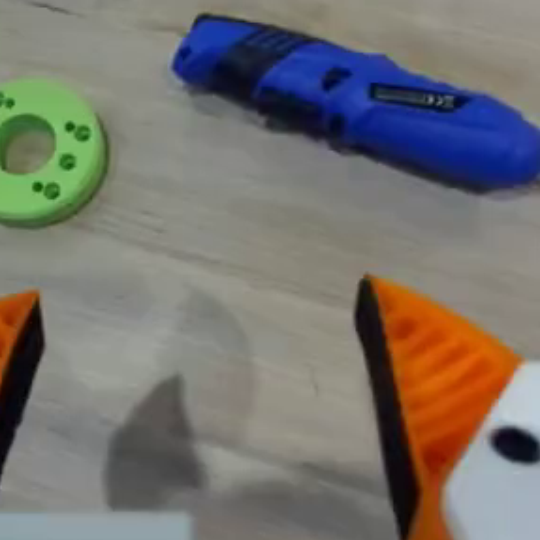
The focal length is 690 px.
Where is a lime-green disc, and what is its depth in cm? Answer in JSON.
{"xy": [29, 151], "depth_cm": 41.6}
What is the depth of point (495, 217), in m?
0.39
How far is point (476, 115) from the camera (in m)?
0.36
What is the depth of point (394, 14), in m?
0.42
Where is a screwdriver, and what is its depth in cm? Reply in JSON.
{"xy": [365, 100], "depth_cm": 36.7}
